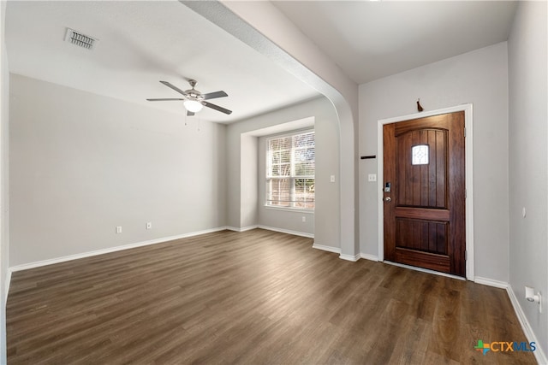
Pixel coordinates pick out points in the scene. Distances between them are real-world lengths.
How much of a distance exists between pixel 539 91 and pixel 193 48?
10.3 feet

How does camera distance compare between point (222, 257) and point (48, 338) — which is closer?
point (48, 338)

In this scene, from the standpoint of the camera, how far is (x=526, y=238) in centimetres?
193

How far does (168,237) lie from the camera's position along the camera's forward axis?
4.86m

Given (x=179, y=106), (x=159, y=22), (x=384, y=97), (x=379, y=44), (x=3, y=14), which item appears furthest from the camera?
(x=179, y=106)

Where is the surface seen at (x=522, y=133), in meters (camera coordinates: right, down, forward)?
(2.20, -0.43, 2.01)

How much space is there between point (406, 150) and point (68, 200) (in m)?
5.26

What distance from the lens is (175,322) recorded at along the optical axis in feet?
6.70

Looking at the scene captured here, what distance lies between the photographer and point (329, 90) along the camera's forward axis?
3094 mm

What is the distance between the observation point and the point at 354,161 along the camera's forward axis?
11.6ft

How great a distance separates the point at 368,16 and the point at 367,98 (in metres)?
1.51

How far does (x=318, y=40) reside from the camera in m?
2.61

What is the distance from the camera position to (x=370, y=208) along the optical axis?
11.7 feet

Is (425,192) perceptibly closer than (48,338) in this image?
No

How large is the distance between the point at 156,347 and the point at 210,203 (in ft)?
13.5

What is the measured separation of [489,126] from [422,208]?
121 cm

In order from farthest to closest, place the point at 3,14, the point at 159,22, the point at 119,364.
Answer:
the point at 159,22
the point at 119,364
the point at 3,14

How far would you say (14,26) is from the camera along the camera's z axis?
7.35 feet

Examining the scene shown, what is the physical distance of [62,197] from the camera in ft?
11.9

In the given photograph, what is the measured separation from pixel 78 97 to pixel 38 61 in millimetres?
906

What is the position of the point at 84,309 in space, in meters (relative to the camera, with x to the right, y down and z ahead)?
(-1.89, 1.26, 2.27)

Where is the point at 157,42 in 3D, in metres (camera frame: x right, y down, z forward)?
(-1.28, -1.55, 2.52)

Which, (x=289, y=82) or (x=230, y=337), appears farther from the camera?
(x=289, y=82)
